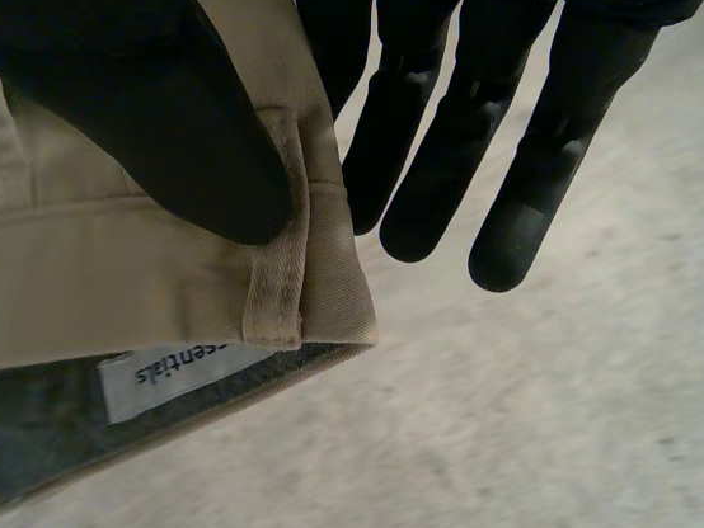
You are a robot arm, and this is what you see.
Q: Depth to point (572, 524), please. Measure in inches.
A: 25.6
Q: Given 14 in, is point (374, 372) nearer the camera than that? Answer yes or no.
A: no
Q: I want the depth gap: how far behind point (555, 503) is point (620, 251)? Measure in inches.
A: 4.9
